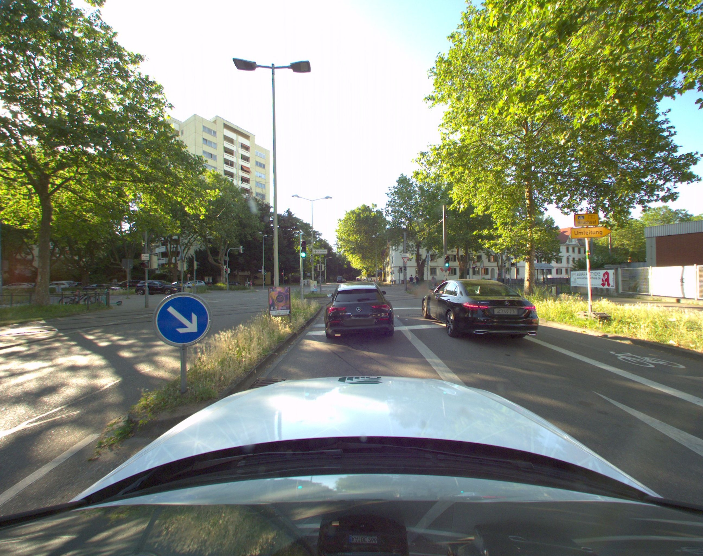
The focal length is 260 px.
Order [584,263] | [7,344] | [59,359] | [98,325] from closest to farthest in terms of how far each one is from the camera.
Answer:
[59,359], [7,344], [98,325], [584,263]

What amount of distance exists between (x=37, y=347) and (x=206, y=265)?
50292 millimetres

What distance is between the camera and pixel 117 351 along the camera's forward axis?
236 inches

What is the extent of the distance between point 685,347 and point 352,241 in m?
58.4

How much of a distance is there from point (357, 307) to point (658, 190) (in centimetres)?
1727

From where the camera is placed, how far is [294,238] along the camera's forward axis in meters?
61.9

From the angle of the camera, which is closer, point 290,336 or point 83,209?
point 290,336

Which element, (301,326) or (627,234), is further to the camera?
(627,234)

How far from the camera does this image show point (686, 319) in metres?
7.47

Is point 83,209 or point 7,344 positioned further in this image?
point 83,209

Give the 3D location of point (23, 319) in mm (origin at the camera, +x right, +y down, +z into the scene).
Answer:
(-14247, 1806, 11241)

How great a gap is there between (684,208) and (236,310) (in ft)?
404

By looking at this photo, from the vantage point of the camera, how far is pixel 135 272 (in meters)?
63.4

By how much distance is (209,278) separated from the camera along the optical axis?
177 feet

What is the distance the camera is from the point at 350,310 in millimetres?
6057

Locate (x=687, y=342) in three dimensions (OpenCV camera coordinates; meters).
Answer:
(6.77, 1.33, 5.37)

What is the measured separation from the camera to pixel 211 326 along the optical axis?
3.45 metres

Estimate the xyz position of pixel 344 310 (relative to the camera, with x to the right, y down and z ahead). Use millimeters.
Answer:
(-272, 765, 6068)

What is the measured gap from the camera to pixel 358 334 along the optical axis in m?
5.96

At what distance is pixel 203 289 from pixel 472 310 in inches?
1215

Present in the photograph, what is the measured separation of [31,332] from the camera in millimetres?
8627

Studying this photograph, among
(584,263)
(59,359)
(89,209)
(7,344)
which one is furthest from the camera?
(584,263)

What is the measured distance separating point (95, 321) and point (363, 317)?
11932 millimetres
